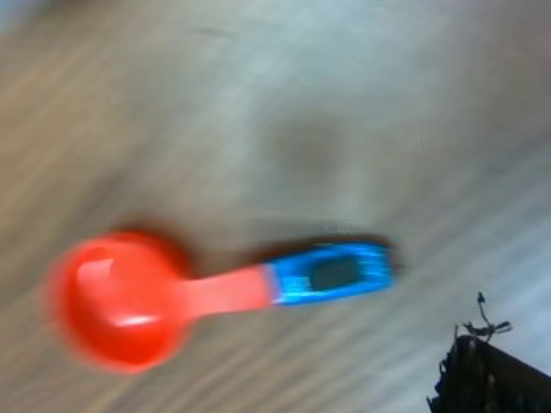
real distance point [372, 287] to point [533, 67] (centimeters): 10
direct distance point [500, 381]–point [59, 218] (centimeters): 23
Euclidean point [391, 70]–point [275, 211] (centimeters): 8
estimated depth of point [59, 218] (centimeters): 25
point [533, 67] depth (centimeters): 19
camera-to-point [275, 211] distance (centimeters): 23
